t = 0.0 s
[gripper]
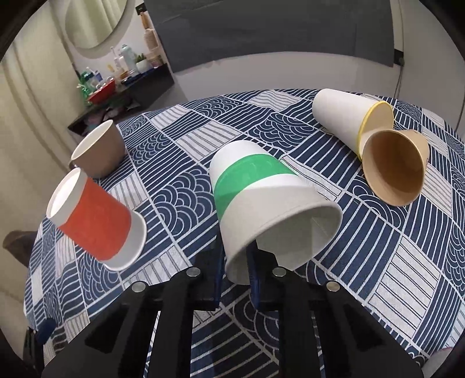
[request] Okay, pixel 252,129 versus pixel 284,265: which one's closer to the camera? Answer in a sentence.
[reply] Out of pixel 252,129 and pixel 284,265, closest to the camera is pixel 284,265.
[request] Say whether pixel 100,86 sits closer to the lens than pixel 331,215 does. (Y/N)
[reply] N
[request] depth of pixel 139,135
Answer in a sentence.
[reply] The camera sees pixel 139,135 at a depth of 318 millimetres.
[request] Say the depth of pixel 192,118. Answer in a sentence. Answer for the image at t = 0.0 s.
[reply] Along the camera's viewing axis, pixel 192,118 is 300 millimetres out.
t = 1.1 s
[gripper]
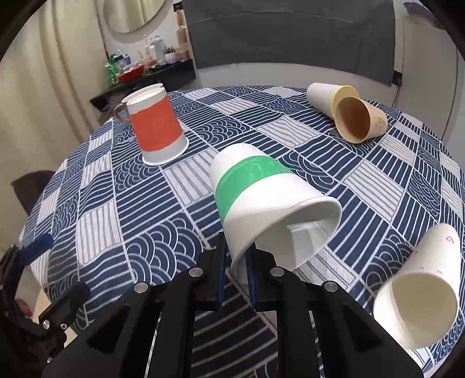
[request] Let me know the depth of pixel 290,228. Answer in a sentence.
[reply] The distance between the lens and pixel 290,228 is 136 millimetres.
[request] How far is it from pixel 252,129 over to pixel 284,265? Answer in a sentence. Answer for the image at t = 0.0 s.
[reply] The distance from pixel 252,129 to pixel 284,265 is 182 millimetres.
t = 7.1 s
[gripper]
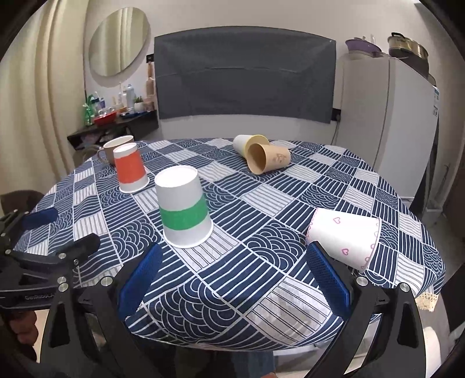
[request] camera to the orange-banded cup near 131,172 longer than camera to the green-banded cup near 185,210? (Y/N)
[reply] Y
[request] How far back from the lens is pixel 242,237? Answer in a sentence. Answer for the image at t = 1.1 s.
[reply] From where the picture was taken, pixel 242,237 is about 82 millimetres away.
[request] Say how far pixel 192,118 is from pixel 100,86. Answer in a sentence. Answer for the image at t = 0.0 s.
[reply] From pixel 192,118 to pixel 100,86 it is 944 millimetres.
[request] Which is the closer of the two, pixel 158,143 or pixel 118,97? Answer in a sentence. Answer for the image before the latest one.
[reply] Of the two, pixel 158,143 and pixel 118,97, the one nearest the camera is pixel 158,143.
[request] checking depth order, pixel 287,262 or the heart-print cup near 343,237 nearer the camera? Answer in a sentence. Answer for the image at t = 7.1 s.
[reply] Depth-wise, of pixel 287,262 and the heart-print cup near 343,237, the nearer is the heart-print cup near 343,237.
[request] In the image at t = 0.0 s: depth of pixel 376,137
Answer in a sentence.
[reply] The depth of pixel 376,137 is 118 millimetres.
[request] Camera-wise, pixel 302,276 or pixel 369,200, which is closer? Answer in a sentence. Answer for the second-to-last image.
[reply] Of pixel 302,276 and pixel 369,200, the shallower in depth is pixel 302,276.
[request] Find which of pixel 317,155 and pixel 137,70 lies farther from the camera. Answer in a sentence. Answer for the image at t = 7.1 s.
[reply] For pixel 317,155 versus pixel 137,70, the deeper object is pixel 137,70.
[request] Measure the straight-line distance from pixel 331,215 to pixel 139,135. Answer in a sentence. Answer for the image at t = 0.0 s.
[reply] From pixel 331,215 to pixel 139,135 it is 359 millimetres.
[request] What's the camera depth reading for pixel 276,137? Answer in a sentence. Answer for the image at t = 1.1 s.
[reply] Measured from the camera, pixel 276,137 is 237 millimetres away.
